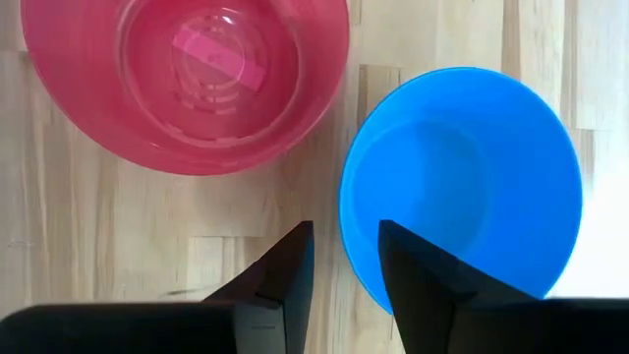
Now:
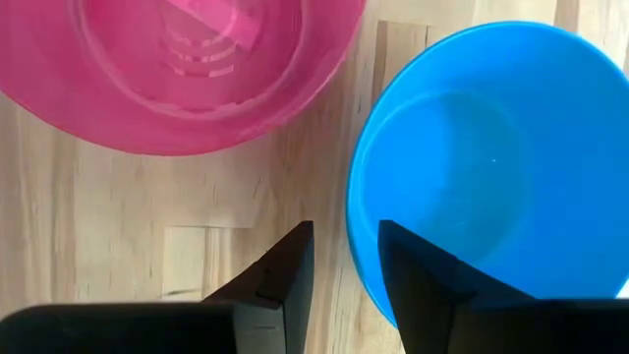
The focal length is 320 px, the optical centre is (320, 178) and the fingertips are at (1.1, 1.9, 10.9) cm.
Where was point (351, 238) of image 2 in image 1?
[344, 241]
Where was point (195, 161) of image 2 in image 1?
[212, 183]
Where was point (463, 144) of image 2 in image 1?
[435, 161]
